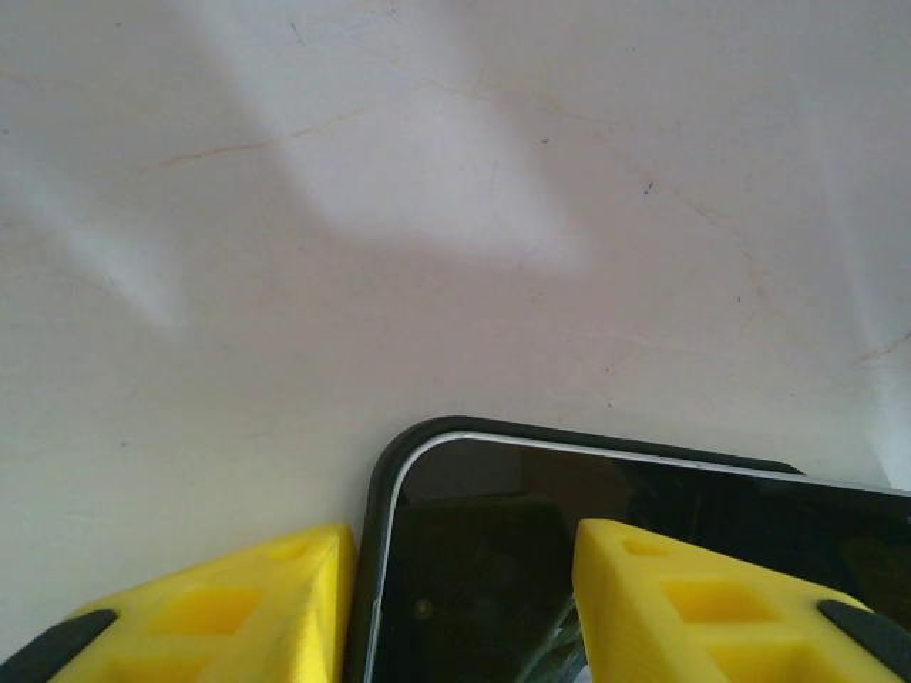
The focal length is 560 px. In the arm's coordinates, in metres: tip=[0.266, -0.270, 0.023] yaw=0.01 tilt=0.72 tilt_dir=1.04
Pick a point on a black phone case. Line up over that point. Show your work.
Black phone case: at (373, 514)
Going straight down, the gripper lands at: (458, 545)
Error right in the picture ≈ -0.015 m
Error up in the picture ≈ 0.006 m
Picture right, in the arm's axes = (cos(yaw), sin(yaw)) = (cos(0.01), sin(0.01)) = (1.000, 0.010)
Picture up, in the arm's axes = (-sin(yaw), cos(yaw)) = (-0.010, 1.000)
Move = error right × picture right + error up × picture up = -0.015 × (1.000, 0.010) + 0.006 × (-0.010, 1.000) = (-0.015, 0.006) m
Goal = tip + move = (0.266, -0.270) + (-0.015, 0.006) = (0.251, -0.264) m
Length of the move = √((-0.015)² + 0.006²) = 0.016 m
Lined up already (within 0.02 m)? 0.016 < 0.02, so yes
